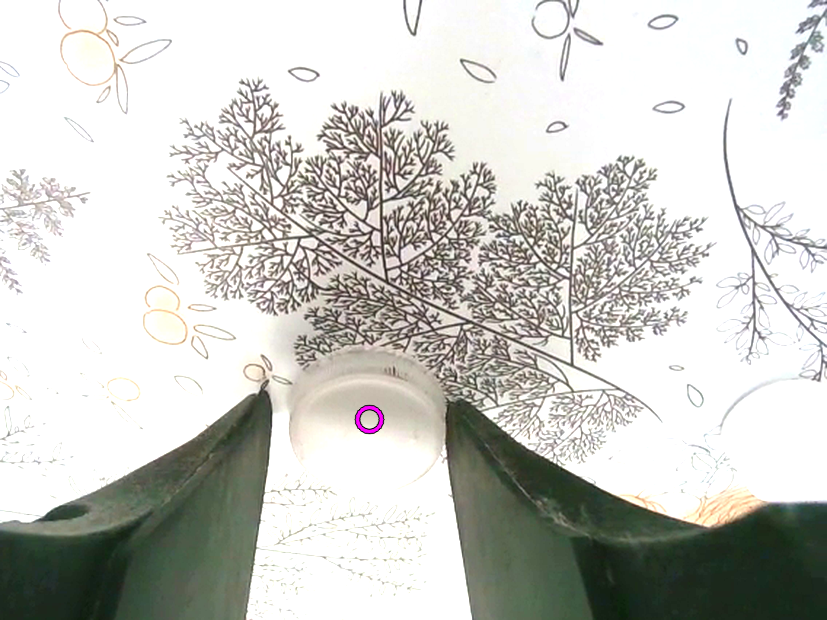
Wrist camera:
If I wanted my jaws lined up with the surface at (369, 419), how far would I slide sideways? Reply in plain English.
Lining my fingers up with the surface at (369, 419) takes a sideways move of 3 mm right.

